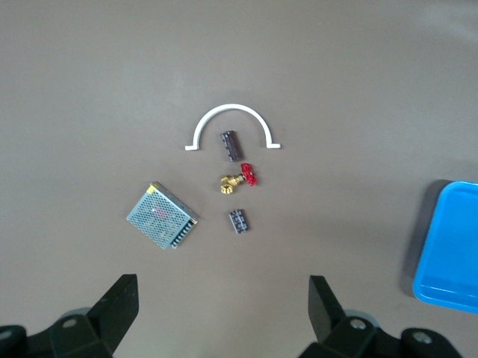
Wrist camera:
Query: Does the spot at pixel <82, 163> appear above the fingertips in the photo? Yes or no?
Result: Yes.
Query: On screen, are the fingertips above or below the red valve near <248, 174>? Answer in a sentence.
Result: The fingertips appear below the red valve near <248, 174> in the image.
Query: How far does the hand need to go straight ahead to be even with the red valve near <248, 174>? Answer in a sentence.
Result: The forward distance from the fingertips along the tool axis to the red valve near <248, 174> is 0.429 m.
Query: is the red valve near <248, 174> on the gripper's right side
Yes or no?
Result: yes
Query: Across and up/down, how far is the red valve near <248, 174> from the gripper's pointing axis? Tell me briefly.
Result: Move the gripper 0.024 m right and 0.039 m up.
